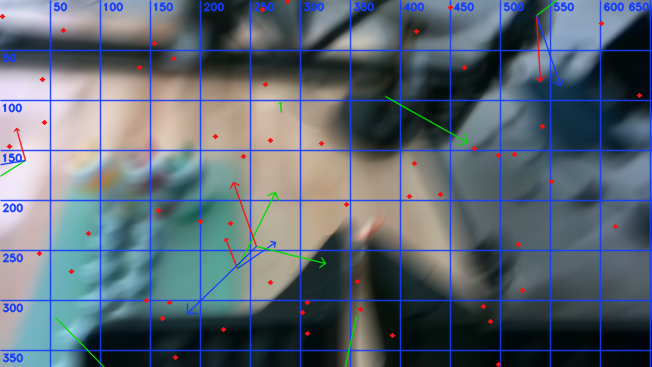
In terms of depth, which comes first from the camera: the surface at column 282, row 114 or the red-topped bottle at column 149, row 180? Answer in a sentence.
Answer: The red-topped bottle at column 149, row 180 is nearer the lens.
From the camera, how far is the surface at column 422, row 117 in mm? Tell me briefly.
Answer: About 812 millimeters.
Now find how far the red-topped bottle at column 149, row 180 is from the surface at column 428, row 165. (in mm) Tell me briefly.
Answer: Roughly 439 millimeters.
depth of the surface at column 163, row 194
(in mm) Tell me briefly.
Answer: Somewhere near 405 millimeters.
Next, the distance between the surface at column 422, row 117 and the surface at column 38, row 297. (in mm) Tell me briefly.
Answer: About 769 millimeters, straight-line.
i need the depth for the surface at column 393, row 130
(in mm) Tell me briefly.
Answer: Depth: 551 millimeters.
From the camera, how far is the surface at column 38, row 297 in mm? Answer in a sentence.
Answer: I'd say 355 millimeters.
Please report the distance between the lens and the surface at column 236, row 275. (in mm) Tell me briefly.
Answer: Looks like 411 millimeters.
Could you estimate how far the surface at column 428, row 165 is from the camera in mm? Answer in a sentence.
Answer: The depth is 588 millimeters.
